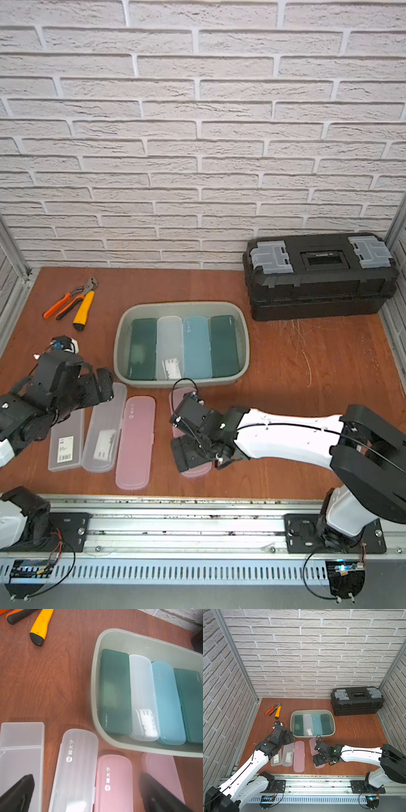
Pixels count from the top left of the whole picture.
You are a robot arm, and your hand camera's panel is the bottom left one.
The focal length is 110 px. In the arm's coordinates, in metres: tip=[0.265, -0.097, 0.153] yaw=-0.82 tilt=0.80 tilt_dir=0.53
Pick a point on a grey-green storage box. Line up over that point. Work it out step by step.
Grey-green storage box: at (156, 751)
Going straight down, the gripper lands at: (72, 762)
Gap right in the picture ≈ 0.144 m
Gap up in the picture ≈ 0.019 m
Picture right, in the arm's axes = (cos(yaw), sin(yaw)) = (cos(-0.82), sin(-0.82)) = (0.682, -0.731)
Picture up, in the arm's axes = (-sin(yaw), cos(yaw)) = (0.731, 0.682)
Move = gap right × picture right + gap up × picture up = 0.144 × (0.682, -0.731) + 0.019 × (0.731, 0.682) = (0.112, -0.092) m
Goal = tip + move = (0.265, -0.097) + (0.112, -0.092) = (0.377, -0.189) m
Distance to move = √(0.112² + (-0.092)²) = 0.145 m
Lined up before the move (within 0.02 m)? 0.145 ≥ 0.02, so no
